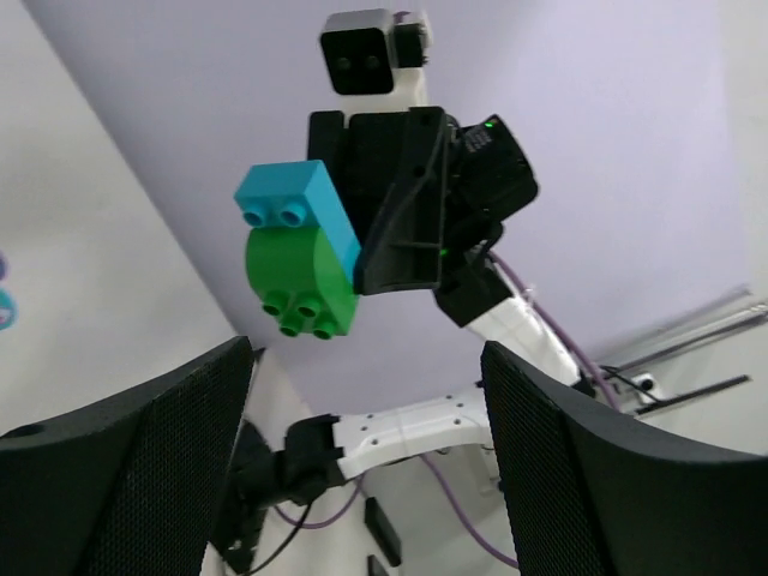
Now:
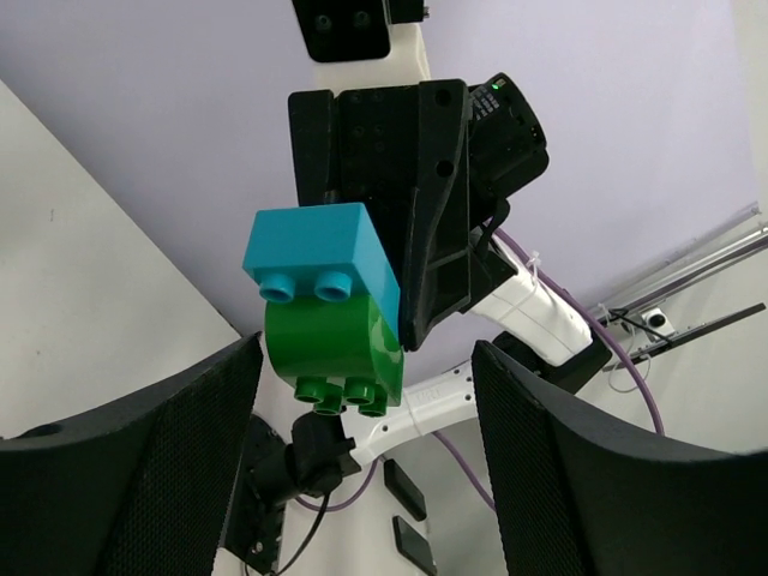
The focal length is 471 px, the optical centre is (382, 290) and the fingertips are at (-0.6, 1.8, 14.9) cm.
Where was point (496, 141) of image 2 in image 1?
[488, 168]
